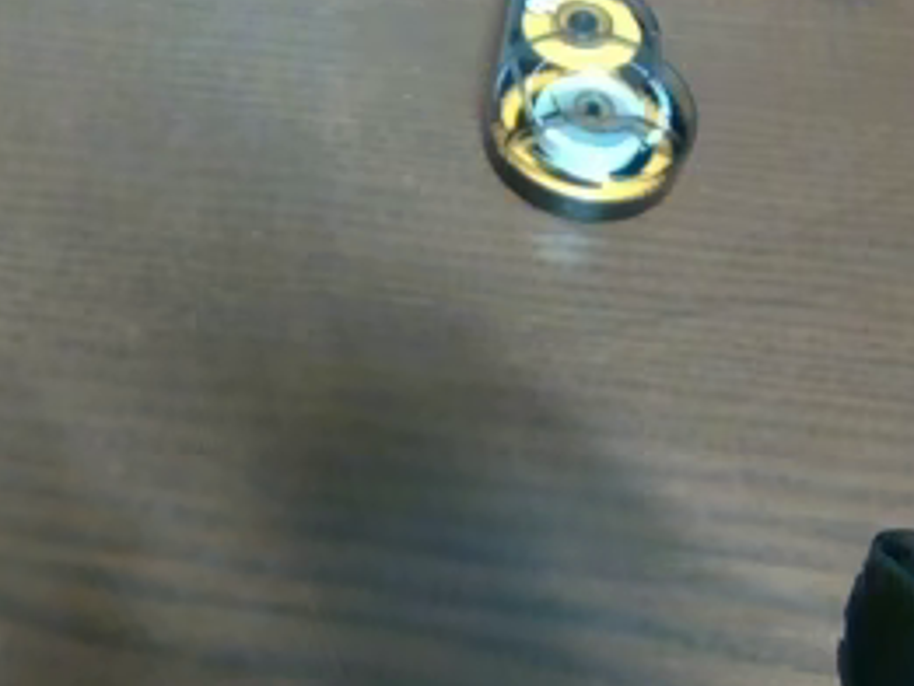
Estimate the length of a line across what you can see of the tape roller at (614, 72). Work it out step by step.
Actual span ≈ 4.4 cm
Opposite edges: (498, 51), (684, 85)
Span in pixels = √((684 − 498)² + (85 − 51)²) = 189 px
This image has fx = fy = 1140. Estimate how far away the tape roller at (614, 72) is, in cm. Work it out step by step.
Distance = focal length × actual span / span in pixels = 1140 × 4.4 / 189 = 26.5 cm
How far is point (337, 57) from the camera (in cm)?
28.3
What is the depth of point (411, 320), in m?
0.238
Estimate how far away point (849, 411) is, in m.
0.228
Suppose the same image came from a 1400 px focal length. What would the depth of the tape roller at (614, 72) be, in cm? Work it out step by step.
Distance = focal length × actual span / span in pixels = 1400 × 4.4 / 189 = 32.6 cm
